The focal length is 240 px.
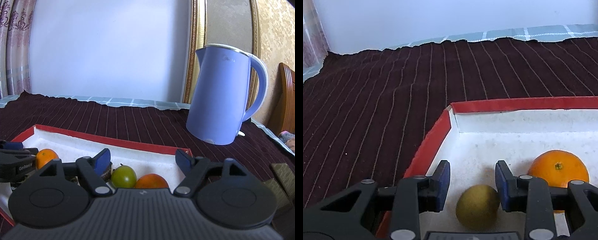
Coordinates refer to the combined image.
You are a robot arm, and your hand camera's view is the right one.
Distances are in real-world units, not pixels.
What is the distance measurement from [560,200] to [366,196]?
0.260ft

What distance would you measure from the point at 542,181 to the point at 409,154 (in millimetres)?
154

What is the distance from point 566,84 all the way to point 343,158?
0.278 metres

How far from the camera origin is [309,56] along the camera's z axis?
3.150 feet

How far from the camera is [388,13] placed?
81.0 centimetres

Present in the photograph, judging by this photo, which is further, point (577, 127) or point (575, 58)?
point (575, 58)

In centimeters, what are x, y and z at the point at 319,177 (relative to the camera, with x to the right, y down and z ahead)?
(-14.3, 6.3, 22.4)

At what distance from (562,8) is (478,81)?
0.524m

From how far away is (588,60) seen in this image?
0.299 metres

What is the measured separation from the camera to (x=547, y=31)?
17.12 inches

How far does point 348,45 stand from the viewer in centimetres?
95.6

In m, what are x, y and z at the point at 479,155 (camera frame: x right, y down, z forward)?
(0.025, 0.031, 0.200)

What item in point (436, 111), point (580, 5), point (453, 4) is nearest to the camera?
point (436, 111)

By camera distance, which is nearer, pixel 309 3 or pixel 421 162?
pixel 421 162

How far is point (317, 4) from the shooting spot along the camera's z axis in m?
0.867

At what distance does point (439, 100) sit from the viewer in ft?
0.974

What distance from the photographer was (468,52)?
0.403m
